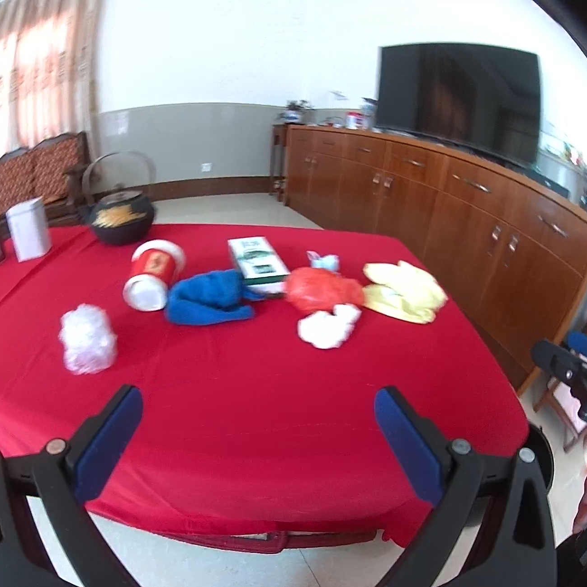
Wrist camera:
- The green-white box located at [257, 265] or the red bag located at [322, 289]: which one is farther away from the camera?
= green-white box
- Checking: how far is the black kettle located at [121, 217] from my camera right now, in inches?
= 18.0
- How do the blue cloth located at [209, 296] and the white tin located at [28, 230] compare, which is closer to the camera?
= blue cloth
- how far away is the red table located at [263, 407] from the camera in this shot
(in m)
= 0.232
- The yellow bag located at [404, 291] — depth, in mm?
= 341
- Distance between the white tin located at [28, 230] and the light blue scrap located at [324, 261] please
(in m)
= 0.598
